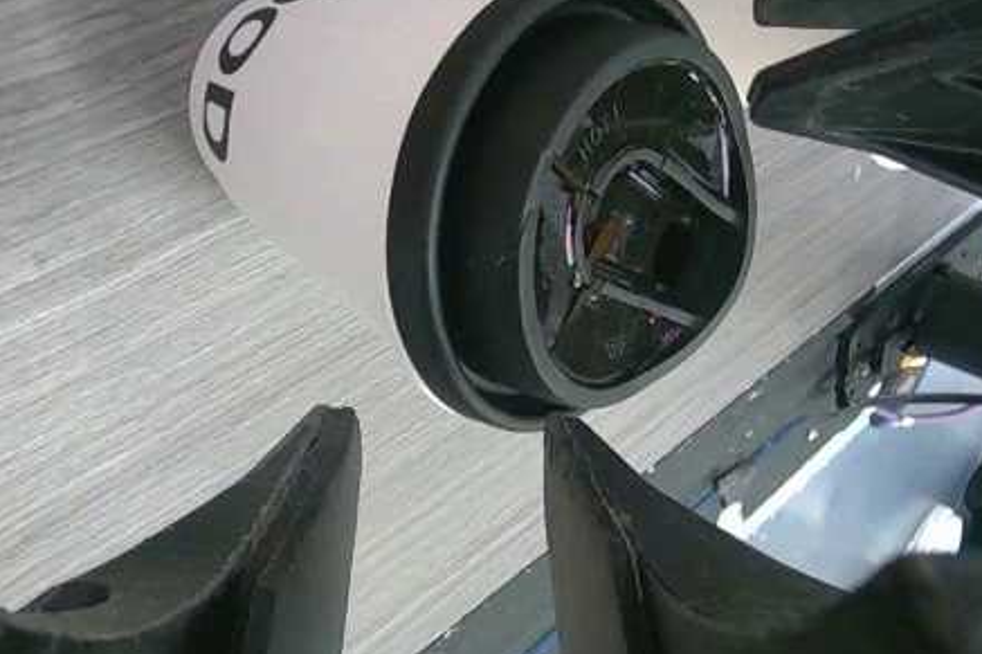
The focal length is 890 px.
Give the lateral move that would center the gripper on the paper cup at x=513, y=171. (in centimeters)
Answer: Right 1.1 cm.
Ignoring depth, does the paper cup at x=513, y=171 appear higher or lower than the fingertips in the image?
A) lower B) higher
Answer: B) higher
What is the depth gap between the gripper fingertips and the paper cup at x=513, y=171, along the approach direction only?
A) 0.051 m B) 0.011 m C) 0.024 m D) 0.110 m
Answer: C) 0.024 m
